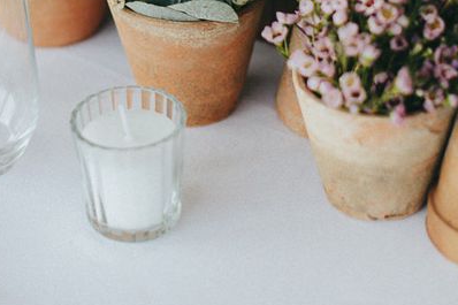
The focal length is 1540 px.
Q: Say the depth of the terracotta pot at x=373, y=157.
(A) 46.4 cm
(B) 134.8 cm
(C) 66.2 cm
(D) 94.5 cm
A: C
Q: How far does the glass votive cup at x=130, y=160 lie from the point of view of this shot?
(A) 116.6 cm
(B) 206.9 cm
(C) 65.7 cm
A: C
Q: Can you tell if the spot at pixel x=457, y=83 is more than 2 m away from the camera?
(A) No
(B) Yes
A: A
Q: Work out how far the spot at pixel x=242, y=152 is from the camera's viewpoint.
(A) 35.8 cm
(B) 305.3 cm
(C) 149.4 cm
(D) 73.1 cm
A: D
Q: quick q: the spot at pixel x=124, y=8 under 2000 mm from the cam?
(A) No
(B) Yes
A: B
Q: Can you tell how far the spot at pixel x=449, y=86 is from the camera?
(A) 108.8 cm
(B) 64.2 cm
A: B
